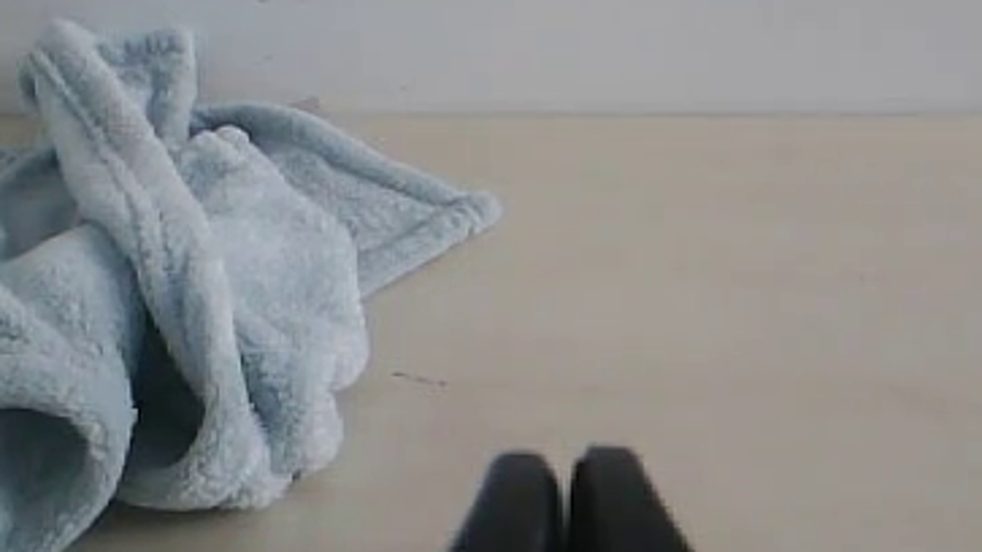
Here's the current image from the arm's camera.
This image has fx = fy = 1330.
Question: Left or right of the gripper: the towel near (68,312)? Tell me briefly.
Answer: From the hand's current position, the towel near (68,312) is to the left.

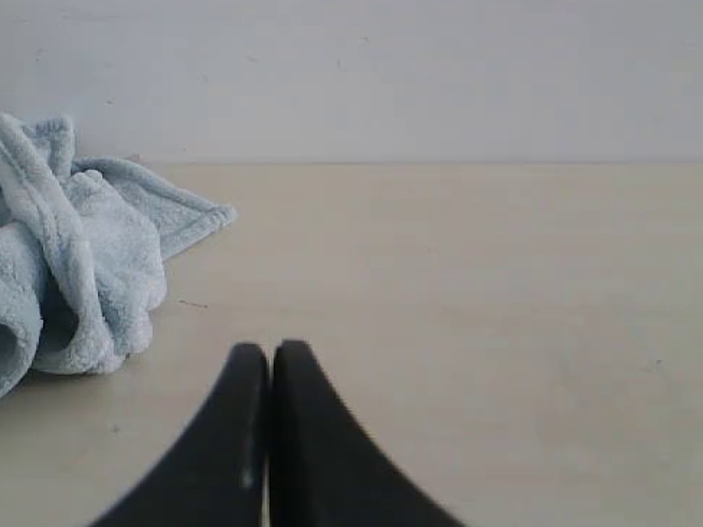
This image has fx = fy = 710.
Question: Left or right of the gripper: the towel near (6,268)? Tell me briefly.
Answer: From the hand's current position, the towel near (6,268) is to the left.

